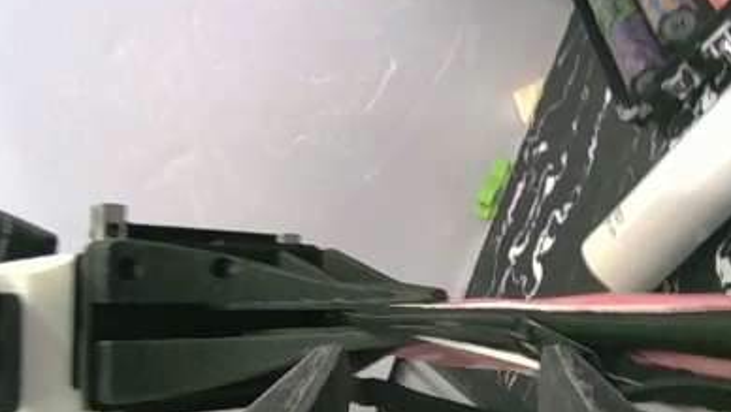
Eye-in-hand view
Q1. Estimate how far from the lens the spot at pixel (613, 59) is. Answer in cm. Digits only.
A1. 69.5

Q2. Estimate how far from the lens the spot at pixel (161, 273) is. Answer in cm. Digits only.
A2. 29.0

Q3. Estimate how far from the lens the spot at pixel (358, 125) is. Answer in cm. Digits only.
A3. 85.9

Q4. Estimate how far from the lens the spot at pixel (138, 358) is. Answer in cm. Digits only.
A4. 28.7

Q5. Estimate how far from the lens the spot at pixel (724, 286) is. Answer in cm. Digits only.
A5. 56.9

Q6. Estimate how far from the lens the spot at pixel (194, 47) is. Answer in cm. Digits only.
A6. 78.5

